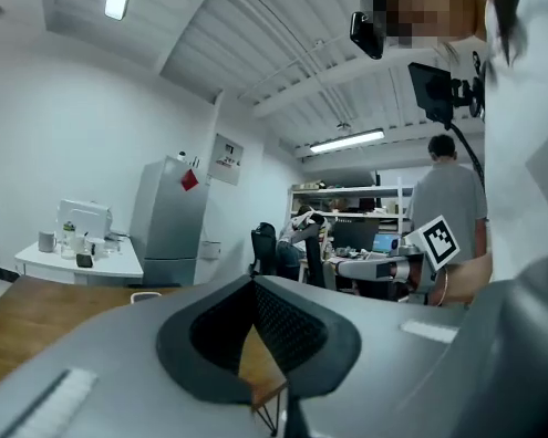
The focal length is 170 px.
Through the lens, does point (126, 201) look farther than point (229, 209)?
No

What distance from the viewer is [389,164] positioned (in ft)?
9.585

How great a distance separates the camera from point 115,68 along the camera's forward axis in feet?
2.946

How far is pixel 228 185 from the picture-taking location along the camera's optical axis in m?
2.076

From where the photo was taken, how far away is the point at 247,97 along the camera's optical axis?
6.930 ft

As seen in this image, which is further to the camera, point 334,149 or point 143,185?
point 334,149

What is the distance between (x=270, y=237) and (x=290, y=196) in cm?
154.6

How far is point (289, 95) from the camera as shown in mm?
1862

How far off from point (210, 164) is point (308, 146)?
248.7 centimetres

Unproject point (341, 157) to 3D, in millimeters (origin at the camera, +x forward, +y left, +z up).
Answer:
(3449, -1515, 1312)

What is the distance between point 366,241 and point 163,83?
336.0cm

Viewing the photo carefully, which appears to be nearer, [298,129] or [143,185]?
[143,185]

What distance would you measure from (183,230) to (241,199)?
1.081 metres

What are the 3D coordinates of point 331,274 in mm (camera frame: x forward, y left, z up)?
(1287, -452, -439)

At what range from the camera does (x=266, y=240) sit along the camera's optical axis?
220.2 cm

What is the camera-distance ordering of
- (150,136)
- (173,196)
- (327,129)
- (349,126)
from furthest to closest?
(327,129) > (349,126) > (150,136) > (173,196)

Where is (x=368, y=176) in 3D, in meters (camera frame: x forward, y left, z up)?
(3.680, -2.246, 0.949)

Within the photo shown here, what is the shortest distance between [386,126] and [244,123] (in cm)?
242.1

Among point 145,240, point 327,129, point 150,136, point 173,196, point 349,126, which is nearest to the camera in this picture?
point 145,240

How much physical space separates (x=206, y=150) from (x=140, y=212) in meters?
1.105

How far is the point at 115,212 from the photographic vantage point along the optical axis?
123.4cm

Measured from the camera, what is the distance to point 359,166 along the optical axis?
3.237 metres

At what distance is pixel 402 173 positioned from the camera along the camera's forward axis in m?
4.531
